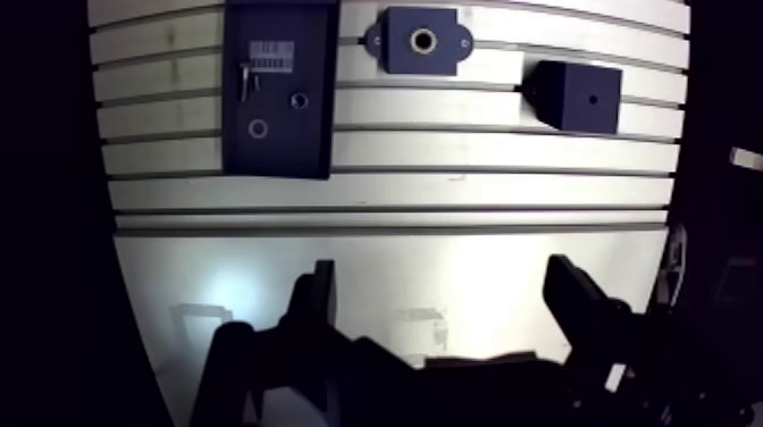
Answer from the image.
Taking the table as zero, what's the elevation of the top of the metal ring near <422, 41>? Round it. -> 3 centimeters
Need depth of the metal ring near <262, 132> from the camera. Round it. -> 49 centimeters
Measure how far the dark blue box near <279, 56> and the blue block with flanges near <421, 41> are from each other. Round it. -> 16 centimeters
